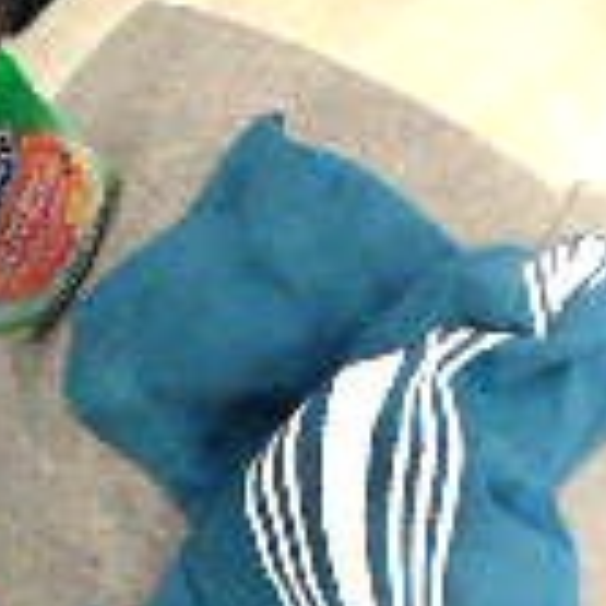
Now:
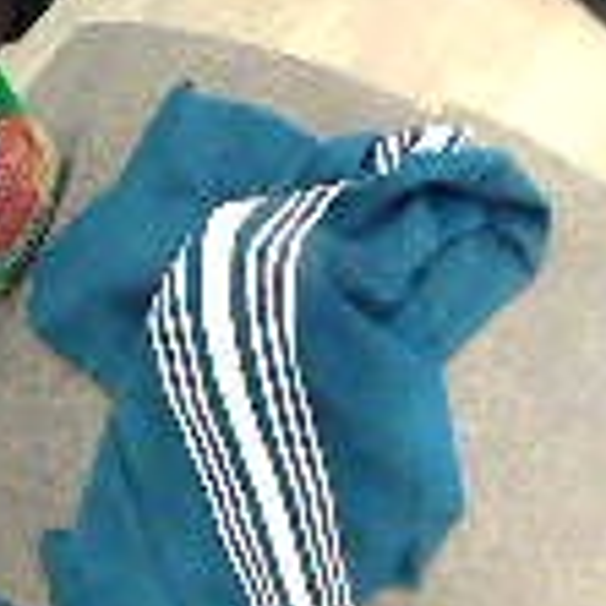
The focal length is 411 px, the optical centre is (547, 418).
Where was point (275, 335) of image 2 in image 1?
[421, 544]
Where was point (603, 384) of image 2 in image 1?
out of view
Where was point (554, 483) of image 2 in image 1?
out of view
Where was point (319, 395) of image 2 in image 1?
[459, 595]
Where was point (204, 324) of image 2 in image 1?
[325, 516]
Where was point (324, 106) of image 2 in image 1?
[439, 174]
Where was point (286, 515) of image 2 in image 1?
out of view
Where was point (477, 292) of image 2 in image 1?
[596, 419]
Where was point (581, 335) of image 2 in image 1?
out of view
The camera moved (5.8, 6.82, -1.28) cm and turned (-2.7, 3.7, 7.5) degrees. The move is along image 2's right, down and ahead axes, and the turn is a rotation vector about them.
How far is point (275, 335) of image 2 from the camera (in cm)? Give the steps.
In image 1: (421, 544)
Lens distortion: too large to triangulate
Depth: about 13.2 cm
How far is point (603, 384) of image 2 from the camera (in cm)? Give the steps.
In image 1: out of view, so can't triangulate
Depth: about 31.5 cm
